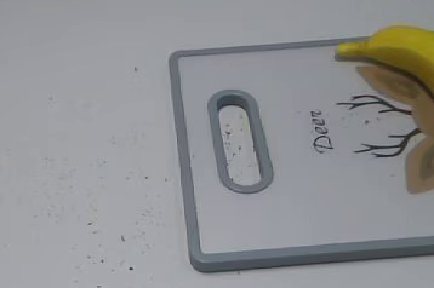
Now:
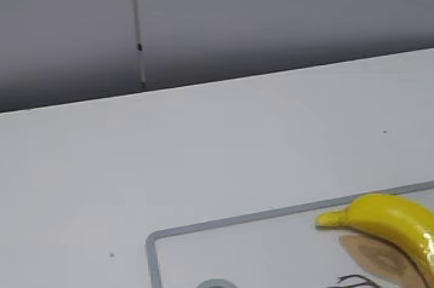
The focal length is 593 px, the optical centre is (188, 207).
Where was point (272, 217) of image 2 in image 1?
[293, 47]
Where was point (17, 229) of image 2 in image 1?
[49, 41]
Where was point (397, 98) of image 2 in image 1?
out of view
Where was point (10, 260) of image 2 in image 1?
[39, 63]
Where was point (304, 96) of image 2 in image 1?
out of view
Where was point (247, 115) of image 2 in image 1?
out of view
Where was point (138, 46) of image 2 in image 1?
out of view
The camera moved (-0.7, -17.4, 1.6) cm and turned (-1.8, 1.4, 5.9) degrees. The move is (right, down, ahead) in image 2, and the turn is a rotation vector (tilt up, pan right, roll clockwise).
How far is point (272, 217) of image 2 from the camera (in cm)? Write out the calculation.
Same point in image 1: (293, 47)
Lens distortion: small
Corrected for the turn = (293, 47) rotated by (1.8, -1.4, -5.9) degrees = (261, 18)
Shift in y = 18 − 217 = -199 px
Pixels from centre = 18 − 207 = -189 px
Depth = (focal length × move down − pixels from centre × move ahead) ÷ shift = (593 × (-17.4) − (-189) × 1.6) ÷ (-199) = (-10318.2 − (-302.4)) ÷ (-199) = -10015.8 ÷ (-199) = 50.3 cm
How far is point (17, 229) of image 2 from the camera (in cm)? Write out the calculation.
Same point in image 1: (49, 41)
Lens distortion: small
Corrected for the turn = (49, 41) rotated by (1.8, -1.4, -5.9) degrees = (15, 36)
Shift in y = 36 − 229 = -193 px
Pixels from centre = 36 − 207 = -171 px
Depth = (focal length × move down − pixels from centre × move ahead) ÷ shift = (593 × (-17.4) − (-171) × 1.6) ÷ (-193) = (-10318.2 − (-273.6)) ÷ (-193) = -10044.6 ÷ (-193) = 52.0 cm
